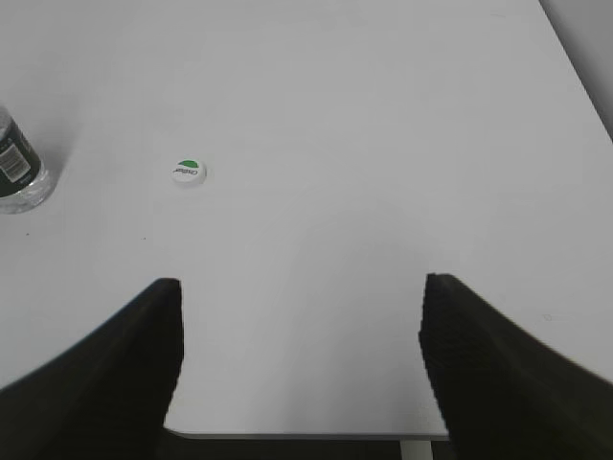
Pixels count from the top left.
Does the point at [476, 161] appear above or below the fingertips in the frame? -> In the frame, the point at [476, 161] is above the fingertips.
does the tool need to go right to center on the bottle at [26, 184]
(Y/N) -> N
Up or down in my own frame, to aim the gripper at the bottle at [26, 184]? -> Move the gripper down.
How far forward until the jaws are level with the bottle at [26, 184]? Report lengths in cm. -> 29.0 cm along the approach axis.
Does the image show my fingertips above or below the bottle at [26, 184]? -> The fingertips appear below the bottle at [26, 184] in the image.
